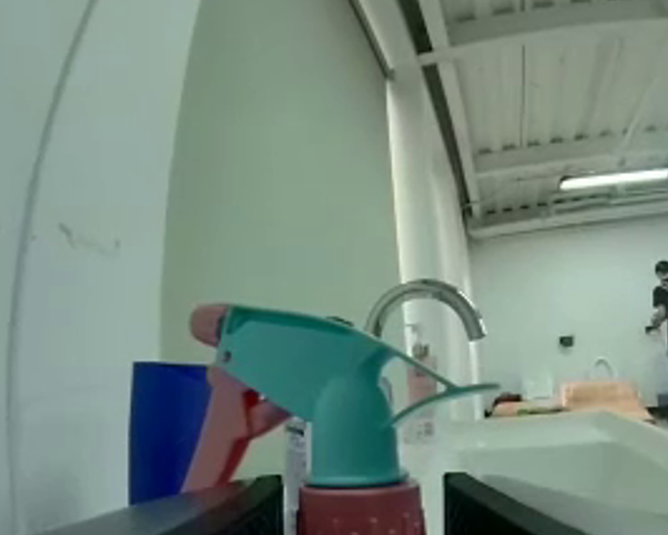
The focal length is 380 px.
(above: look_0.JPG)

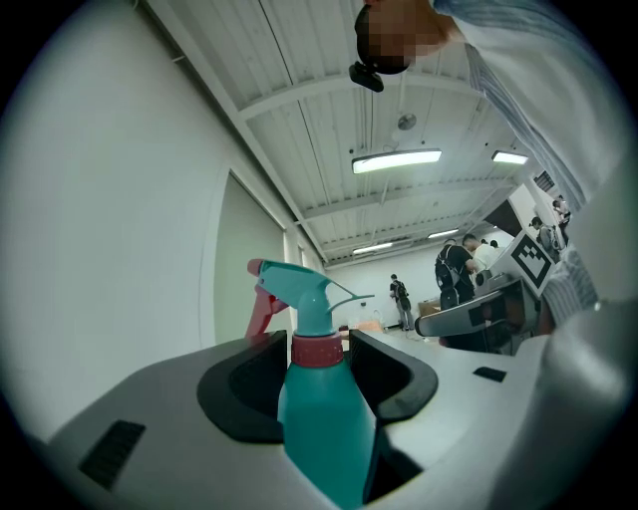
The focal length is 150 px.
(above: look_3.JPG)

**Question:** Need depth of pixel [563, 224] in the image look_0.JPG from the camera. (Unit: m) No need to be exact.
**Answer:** 4.0m

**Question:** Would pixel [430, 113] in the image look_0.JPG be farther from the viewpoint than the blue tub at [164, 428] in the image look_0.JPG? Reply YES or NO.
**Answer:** YES

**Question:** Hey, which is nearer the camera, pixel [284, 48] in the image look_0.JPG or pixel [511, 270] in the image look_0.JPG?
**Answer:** Pixel [284, 48] in the image look_0.JPG

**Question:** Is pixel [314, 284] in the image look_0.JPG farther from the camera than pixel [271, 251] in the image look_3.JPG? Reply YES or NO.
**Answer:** NO

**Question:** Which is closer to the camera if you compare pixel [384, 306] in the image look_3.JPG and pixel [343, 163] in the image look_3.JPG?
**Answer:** Pixel [343, 163] in the image look_3.JPG

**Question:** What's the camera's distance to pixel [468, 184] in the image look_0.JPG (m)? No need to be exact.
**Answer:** 3.6m

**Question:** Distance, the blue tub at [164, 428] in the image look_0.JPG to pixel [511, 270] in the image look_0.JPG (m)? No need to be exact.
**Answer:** 4.6m

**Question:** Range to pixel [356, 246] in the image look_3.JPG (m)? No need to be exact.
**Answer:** 4.4m

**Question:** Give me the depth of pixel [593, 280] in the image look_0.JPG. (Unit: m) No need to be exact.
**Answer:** 3.8m

